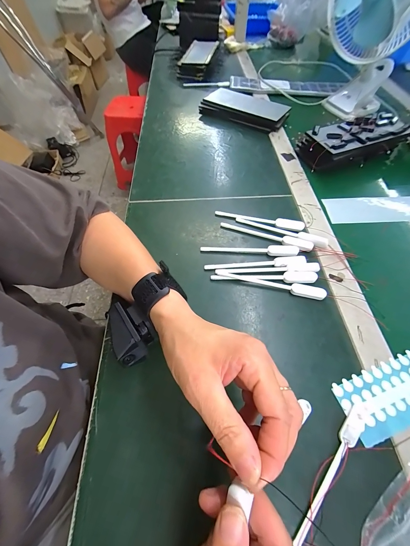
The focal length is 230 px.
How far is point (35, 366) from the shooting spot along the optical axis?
0.738 ft

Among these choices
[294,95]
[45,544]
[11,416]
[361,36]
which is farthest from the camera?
[294,95]

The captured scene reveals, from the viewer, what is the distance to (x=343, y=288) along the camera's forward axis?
31.1 cm

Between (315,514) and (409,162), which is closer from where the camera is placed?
(315,514)

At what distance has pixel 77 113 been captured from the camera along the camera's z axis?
5.628 ft

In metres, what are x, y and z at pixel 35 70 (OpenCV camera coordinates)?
(-1.132, -1.356, 1.512)

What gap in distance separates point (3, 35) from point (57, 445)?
2.21 metres

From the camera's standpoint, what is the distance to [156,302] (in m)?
0.21

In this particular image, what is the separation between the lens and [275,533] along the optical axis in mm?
131

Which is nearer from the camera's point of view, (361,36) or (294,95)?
(361,36)

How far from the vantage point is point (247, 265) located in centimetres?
32.9

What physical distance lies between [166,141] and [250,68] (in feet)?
1.61

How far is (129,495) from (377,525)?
0.648 feet

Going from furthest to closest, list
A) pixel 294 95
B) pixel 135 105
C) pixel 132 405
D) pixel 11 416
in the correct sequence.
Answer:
pixel 135 105
pixel 294 95
pixel 132 405
pixel 11 416

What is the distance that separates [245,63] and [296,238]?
2.572ft

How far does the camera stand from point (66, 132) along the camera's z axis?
167.3 cm

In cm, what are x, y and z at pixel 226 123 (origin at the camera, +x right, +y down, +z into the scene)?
(5.2, -36.1, 54.6)

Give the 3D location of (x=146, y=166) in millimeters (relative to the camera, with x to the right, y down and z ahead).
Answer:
(-118, -215, 456)

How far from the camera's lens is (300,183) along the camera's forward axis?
43.2cm

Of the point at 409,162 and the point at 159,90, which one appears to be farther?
the point at 159,90

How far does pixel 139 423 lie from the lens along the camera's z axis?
23.5cm

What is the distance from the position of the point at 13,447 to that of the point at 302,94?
34.76 inches

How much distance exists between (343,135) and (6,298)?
0.56 m
